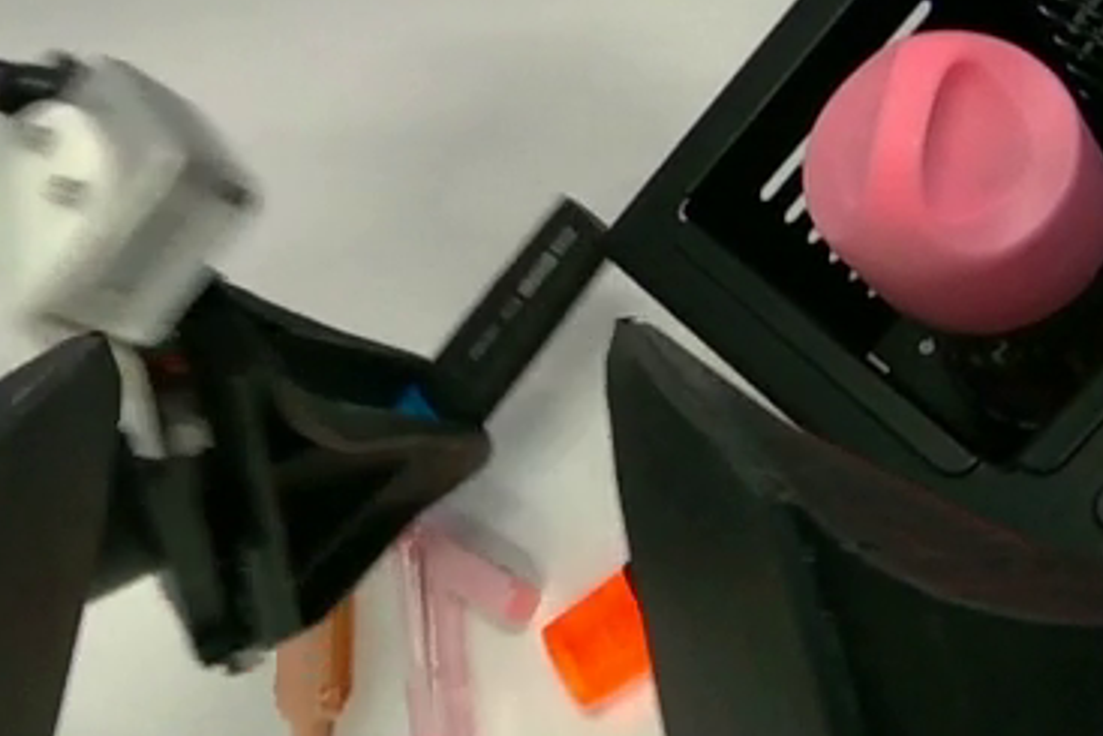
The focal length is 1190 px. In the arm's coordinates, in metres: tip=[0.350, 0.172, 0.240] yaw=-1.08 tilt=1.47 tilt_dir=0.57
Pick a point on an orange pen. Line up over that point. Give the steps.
Orange pen: at (314, 665)
Where the gripper would land: (924, 640)
Offset right in the picture ≈ -0.190 m
Offset up in the picture ≈ 0.018 m, ignoring height (the point only appears below the landing spot because of the viewpoint)
Picture right, in the arm's axes = (cos(yaw), sin(yaw)) = (cos(-1.08), sin(-1.08)) = (0.471, -0.882)
Picture up, in the arm's axes = (-sin(yaw), cos(yaw)) = (0.882, 0.471)
Move = offset right · picture right + offset up · picture up = -0.190 · (0.471, -0.882) + 0.018 · (0.882, 0.471) = (-0.074, 0.176) m
Goal = tip + move = (0.350, 0.172) + (-0.074, 0.176) = (0.276, 0.348) m
Distance to move = √((-0.074)² + 0.176²) = 0.191 m
Lined up already (within 0.02 m)? 0.191 ≥ 0.02, so no
